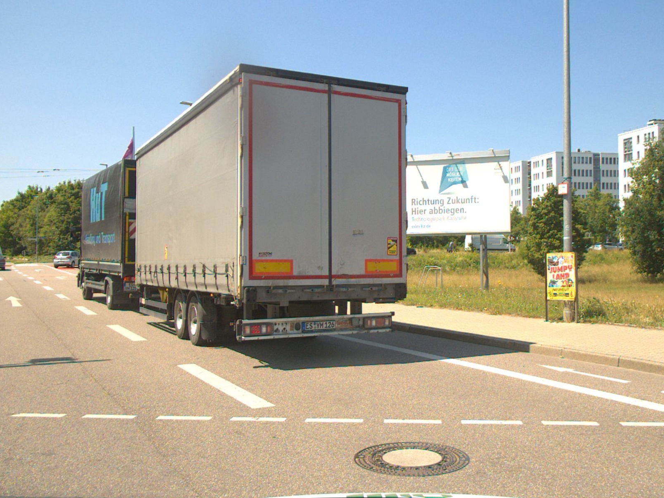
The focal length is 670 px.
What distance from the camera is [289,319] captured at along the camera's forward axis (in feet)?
35.1

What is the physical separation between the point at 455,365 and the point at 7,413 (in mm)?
5281

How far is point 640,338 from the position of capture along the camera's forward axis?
10034 millimetres

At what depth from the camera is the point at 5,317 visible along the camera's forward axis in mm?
16659

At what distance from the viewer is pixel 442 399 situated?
6.86 meters

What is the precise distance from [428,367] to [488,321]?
15.8ft

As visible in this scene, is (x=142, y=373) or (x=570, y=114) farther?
(x=570, y=114)

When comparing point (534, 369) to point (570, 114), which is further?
point (570, 114)

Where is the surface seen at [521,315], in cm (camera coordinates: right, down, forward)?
(394, 131, 1380)

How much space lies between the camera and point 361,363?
29.6ft

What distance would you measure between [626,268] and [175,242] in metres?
68.9

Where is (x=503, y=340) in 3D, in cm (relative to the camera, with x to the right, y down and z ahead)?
(277, 140, 1070)

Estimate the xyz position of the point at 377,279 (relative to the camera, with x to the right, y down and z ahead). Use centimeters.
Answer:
(61, 40, 906)

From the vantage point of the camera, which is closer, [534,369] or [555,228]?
[534,369]

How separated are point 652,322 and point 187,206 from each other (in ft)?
26.6

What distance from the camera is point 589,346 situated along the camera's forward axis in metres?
9.56

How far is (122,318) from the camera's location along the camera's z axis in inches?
650

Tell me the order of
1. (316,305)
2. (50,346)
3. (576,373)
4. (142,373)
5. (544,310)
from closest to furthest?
(576,373) → (142,373) → (316,305) → (50,346) → (544,310)

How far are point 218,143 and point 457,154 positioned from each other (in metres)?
26.3

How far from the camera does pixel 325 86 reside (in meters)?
8.84

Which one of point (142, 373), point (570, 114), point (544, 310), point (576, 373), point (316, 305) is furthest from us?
point (544, 310)

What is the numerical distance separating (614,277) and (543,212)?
27.5 ft

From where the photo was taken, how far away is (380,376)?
27.5ft
